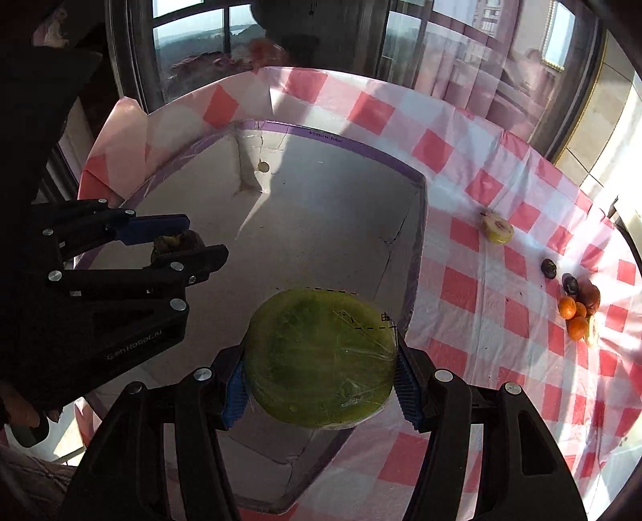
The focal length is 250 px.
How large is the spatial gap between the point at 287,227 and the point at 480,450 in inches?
14.55

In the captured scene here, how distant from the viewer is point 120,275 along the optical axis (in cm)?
7.8

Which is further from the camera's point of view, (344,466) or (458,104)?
(458,104)

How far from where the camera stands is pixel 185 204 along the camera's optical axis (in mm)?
254

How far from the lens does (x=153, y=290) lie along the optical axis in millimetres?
88

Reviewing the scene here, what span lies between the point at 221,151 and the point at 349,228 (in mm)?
194

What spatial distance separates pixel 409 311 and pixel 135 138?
276 mm

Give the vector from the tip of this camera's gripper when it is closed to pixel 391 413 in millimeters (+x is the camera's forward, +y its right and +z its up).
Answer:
(78, 67, -109)

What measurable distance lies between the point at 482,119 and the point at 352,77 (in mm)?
200

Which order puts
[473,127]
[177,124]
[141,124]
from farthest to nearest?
[473,127], [177,124], [141,124]

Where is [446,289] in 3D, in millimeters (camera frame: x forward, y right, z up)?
(290, 160, -29)

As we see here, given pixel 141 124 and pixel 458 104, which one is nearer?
pixel 141 124

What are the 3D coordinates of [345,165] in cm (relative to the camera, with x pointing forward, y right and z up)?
(26.4, 2.7, 11.5)

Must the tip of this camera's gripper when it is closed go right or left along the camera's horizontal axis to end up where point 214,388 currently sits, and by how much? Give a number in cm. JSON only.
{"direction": "left", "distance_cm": 3.7}

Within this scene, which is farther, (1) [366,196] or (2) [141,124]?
(1) [366,196]

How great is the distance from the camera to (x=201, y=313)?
0.246m

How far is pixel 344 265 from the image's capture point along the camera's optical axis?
0.960 feet

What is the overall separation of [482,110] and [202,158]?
0.639 m

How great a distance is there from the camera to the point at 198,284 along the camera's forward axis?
0.264 meters

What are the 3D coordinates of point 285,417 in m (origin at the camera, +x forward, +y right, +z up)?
(0.076, -0.013, -0.054)

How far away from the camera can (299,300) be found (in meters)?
0.099

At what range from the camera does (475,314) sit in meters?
0.272

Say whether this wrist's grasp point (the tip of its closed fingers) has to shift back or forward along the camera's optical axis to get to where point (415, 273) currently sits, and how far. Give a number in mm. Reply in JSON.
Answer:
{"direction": "forward", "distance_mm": 33}

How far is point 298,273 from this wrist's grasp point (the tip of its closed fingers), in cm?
15.9

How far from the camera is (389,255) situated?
30.2cm

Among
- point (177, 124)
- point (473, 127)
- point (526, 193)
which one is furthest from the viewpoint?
point (526, 193)

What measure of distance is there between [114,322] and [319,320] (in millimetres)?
79
